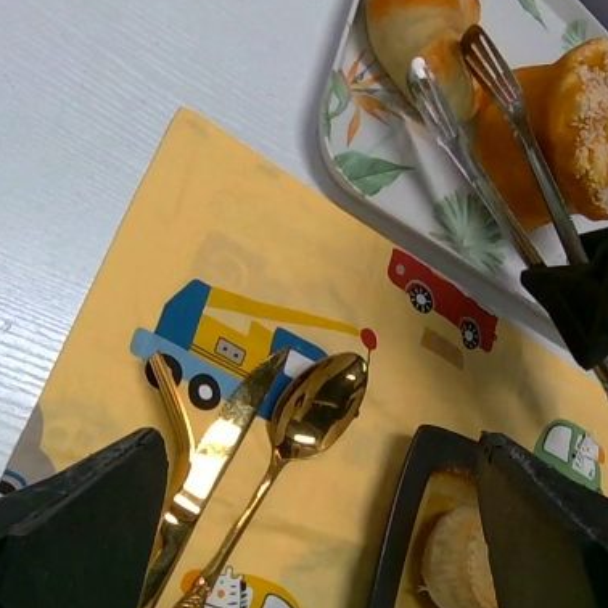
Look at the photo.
remaining gripper advance to the gold spoon near (319, 404)?
4.6 in.

